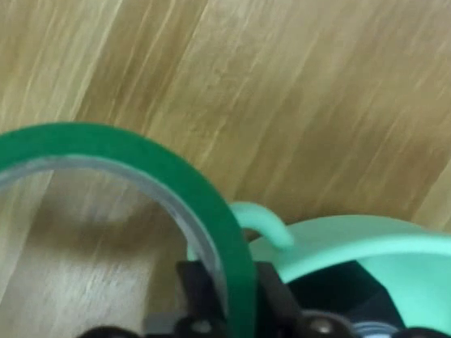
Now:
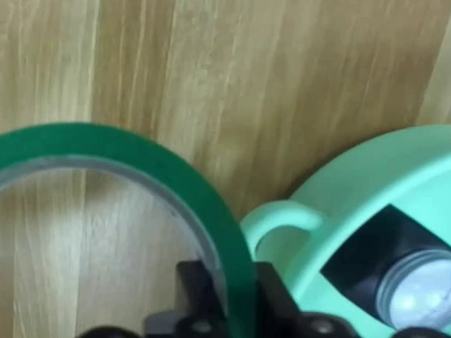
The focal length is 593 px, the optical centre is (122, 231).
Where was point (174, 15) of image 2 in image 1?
[204, 11]
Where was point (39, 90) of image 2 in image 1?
[48, 35]
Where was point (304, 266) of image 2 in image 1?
hidden
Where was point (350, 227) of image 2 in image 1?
[306, 264]
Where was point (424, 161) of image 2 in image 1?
[406, 228]
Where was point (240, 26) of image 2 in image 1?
[265, 45]
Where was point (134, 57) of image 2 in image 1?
[152, 38]
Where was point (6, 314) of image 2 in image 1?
out of view
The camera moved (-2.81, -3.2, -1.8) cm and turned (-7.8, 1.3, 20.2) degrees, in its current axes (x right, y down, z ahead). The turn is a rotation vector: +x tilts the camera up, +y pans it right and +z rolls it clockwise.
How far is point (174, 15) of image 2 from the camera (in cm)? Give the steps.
Match in image 1: (204, 11)
Lens distortion: small
With the camera's turn undone = (204, 11) rotated by (7.8, -1.3, -20.2) degrees = (95, -98)
Disparity in y = -98 - 15 = -113 px
Pixels from centre = -98 - 231 = -329 px
Depth = (focal length · move down - pixels from centre · move ahead) / disparity = (593 · (-3.2) - (-329) · (-1.8)) / (-113) = (-1897.6 - 592.2) / (-113) = -2489.8 / (-113) = 22.0 cm
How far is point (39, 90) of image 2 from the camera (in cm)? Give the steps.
Match in image 1: (48, 35)
Lens distortion: small
With the camera's turn undone = (48, 35) rotated by (7.8, -1.3, -20.2) degrees = (-51, -15)
Disparity in y = -15 - 90 = -105 px
Pixels from centre = -15 - 231 = -246 px
Depth = (focal length · move down - pixels from centre · move ahead) / disparity = (593 · (-3.2) - (-246) · (-1.8)) / (-105) = (-1897.6 - 442.8) / (-105) = -2340.4 / (-105) = 22.3 cm
